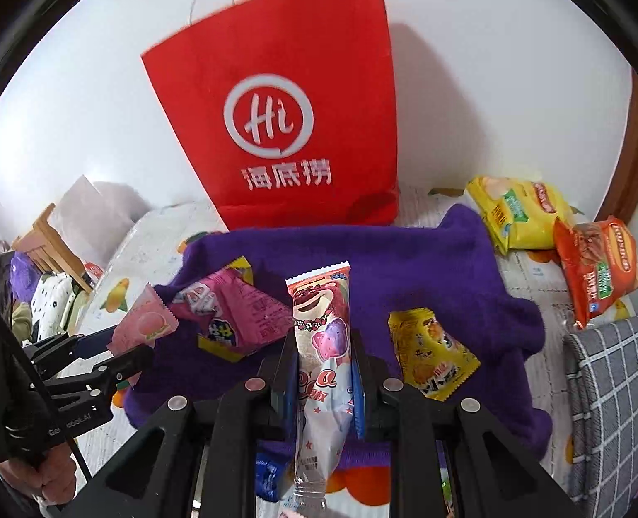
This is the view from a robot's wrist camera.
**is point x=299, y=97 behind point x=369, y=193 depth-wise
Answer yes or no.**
No

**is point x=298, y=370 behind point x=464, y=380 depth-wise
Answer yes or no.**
No

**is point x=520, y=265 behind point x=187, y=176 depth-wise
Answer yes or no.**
No

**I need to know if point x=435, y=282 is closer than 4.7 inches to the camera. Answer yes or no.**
No

